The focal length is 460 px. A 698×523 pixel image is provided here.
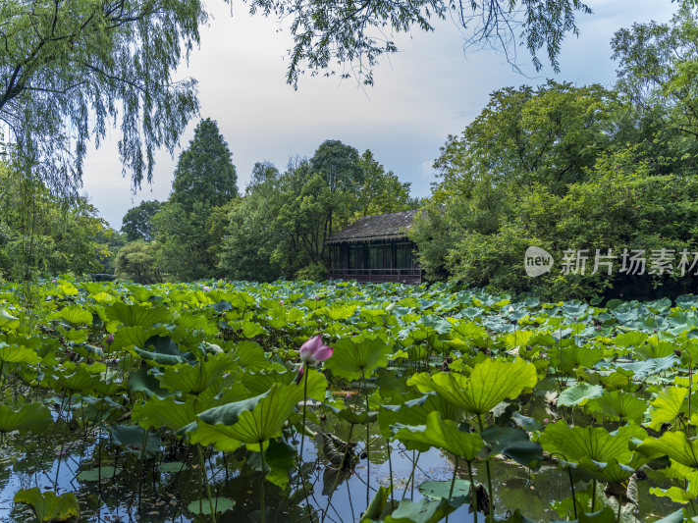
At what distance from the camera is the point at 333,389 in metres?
3.42

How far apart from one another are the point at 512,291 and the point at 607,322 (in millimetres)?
5838

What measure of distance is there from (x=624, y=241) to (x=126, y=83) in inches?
376

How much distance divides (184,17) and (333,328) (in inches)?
128

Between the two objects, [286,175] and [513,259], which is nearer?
[513,259]

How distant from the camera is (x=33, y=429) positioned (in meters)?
1.58

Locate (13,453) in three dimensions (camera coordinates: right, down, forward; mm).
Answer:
(-1511, 867, 2094)

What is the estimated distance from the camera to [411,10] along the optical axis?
12.3 feet

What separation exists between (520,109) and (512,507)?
15.9 metres

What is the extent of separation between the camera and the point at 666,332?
10.8 ft

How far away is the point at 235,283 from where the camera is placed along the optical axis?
13582 mm

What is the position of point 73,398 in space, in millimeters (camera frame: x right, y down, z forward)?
(-1546, 770, 2605)

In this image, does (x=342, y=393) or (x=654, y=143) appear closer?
(x=342, y=393)

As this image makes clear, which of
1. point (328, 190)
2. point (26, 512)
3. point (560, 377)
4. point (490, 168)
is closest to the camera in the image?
point (26, 512)

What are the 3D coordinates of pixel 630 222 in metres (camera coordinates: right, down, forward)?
(5.89, -0.82, 9.70)

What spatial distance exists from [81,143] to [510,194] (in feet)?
36.8

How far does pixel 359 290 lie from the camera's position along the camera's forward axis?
30.2ft

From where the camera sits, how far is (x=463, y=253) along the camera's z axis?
38.7ft

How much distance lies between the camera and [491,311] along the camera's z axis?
648 centimetres

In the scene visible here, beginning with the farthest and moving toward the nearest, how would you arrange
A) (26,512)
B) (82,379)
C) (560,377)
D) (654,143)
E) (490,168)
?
(490,168)
(654,143)
(560,377)
(82,379)
(26,512)

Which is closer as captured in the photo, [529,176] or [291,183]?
[529,176]

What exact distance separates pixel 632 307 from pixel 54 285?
8.05 m

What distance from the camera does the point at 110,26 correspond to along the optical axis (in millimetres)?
3962
